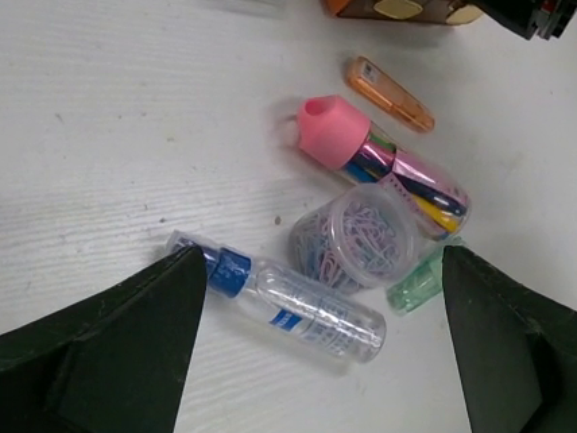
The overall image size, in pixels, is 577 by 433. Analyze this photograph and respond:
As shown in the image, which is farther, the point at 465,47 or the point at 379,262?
the point at 465,47

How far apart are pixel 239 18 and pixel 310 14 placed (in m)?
0.065

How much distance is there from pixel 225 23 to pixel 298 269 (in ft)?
0.557

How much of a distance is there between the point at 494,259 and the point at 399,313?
11.8 cm

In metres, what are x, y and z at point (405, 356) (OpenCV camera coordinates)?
(0.077, 0.092, 0.343)

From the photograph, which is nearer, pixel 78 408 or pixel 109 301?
pixel 78 408

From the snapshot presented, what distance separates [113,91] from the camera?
0.977 ft

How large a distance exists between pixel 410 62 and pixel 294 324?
0.265m

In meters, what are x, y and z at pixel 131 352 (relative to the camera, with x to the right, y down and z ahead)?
(-0.029, 0.026, 0.103)

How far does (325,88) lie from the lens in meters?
0.380

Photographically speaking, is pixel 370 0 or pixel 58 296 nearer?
pixel 58 296

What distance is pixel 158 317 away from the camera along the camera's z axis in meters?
0.117

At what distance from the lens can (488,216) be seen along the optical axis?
43.2 cm

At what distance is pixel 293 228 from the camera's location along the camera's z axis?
1.082ft

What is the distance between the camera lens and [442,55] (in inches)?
18.47

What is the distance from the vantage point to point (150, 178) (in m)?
0.293

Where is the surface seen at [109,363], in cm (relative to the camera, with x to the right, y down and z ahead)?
(-3.0, 2.5, 9.4)

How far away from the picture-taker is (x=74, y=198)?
0.271m

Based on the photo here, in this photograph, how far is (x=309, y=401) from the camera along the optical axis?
0.985ft

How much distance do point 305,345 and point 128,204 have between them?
126 millimetres

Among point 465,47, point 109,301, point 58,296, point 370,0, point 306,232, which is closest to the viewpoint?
point 109,301

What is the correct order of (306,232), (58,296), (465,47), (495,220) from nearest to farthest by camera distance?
(58,296), (306,232), (495,220), (465,47)

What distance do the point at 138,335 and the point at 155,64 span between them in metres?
0.243
